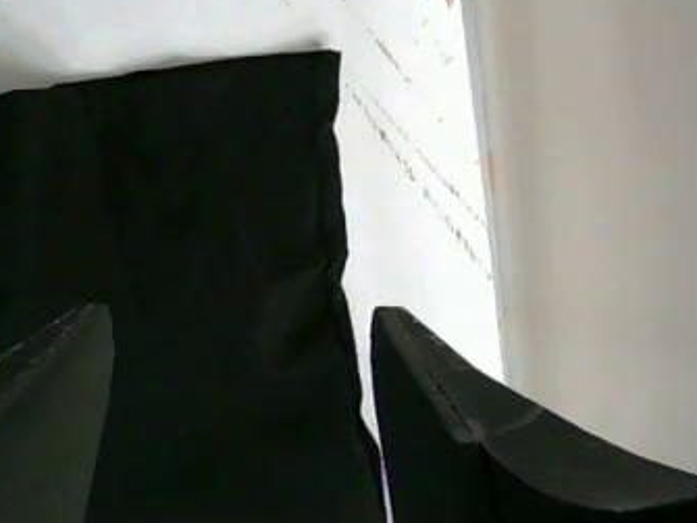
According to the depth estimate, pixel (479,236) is 50 cm from the camera.
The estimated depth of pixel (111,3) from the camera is 28 cm.
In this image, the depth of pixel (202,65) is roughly 31 cm.
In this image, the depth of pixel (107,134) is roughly 28 cm.
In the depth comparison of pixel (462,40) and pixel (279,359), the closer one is pixel (279,359).
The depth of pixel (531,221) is 52 cm.
